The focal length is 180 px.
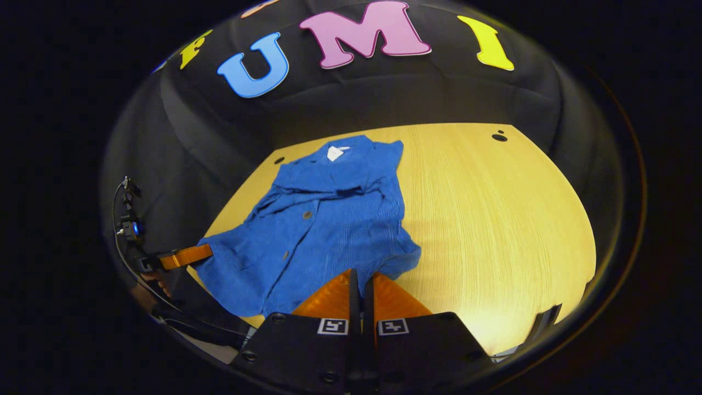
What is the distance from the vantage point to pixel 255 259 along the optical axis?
301 millimetres

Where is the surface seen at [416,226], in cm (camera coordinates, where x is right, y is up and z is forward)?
(10.5, -4.7, 27.4)

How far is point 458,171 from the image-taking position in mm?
339

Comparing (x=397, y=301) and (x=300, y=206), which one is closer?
(x=397, y=301)

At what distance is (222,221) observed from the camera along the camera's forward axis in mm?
484

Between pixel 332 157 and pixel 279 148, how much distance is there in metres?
0.413

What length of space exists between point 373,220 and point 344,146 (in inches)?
15.11

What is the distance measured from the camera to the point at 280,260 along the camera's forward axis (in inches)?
11.31

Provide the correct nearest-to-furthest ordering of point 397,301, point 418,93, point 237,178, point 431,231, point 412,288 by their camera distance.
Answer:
point 397,301 → point 412,288 → point 431,231 → point 418,93 → point 237,178

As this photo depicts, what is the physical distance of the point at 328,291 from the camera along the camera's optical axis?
10.6cm

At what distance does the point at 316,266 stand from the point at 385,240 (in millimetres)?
122

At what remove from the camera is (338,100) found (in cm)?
53.7

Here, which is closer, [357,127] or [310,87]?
[310,87]

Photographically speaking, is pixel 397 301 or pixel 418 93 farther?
pixel 418 93

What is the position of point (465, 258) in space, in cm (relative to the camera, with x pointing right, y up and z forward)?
(16.3, -9.2, 20.3)

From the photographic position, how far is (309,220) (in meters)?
0.350

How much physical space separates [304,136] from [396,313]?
0.790 meters

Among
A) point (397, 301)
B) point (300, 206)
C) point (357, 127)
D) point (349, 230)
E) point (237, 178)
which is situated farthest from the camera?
point (237, 178)

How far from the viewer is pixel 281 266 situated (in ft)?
0.904

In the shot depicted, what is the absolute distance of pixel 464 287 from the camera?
0.173 meters

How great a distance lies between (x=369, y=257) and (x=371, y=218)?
8.5cm

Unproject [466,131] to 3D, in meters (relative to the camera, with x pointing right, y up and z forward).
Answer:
(0.387, 0.268, 0.459)

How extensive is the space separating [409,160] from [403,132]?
207 mm
